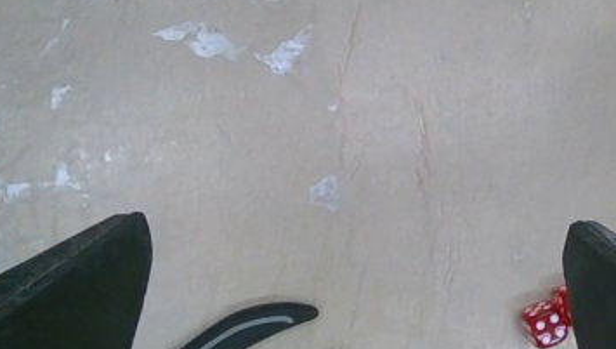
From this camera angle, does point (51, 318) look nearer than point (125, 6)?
Yes

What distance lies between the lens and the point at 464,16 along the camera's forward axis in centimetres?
36.7

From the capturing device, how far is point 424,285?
14.76 inches

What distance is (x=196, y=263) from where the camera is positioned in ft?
1.220

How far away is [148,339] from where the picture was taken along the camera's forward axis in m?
0.374

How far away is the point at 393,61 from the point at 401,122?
3.0 cm

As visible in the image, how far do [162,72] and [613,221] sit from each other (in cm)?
23.9

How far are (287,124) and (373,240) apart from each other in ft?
0.234

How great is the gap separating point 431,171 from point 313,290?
0.270 feet

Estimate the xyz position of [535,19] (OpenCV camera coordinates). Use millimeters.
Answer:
(116, -79, 368)

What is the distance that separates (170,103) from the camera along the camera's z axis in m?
0.367

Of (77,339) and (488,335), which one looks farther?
(488,335)

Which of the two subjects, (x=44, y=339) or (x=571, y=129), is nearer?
(x=44, y=339)

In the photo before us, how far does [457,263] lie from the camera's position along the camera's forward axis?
14.75 inches

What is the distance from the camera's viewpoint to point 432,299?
375 mm

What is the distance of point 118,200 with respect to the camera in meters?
0.369

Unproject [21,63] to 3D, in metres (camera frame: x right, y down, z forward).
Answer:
(-0.133, -0.053, 0.364)

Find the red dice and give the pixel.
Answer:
(547, 322)
